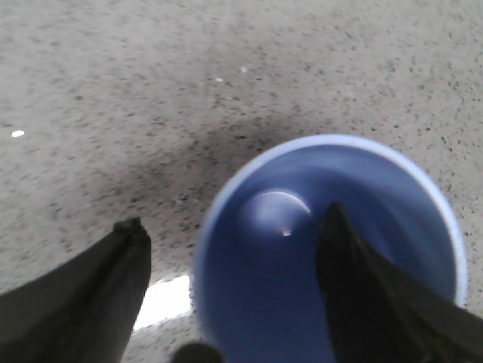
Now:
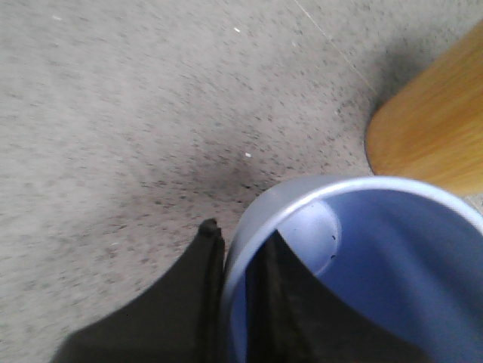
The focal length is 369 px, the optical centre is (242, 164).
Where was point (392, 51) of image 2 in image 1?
out of view
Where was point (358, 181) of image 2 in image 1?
moved
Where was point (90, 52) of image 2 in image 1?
out of view
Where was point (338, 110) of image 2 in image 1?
out of view
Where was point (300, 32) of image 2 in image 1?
out of view
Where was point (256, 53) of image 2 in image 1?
out of view
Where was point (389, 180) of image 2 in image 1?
moved
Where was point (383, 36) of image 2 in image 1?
out of view
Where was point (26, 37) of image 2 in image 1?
out of view
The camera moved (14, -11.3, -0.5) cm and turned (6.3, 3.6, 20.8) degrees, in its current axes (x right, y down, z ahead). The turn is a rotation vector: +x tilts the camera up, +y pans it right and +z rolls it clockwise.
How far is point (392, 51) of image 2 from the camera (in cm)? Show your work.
Same point in image 1: out of view, so can't triangulate
Depth ≈ 28.3 cm
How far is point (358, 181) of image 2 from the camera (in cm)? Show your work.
Same point in image 1: it moved, so can't triangulate
Depth ≈ 10.0 cm
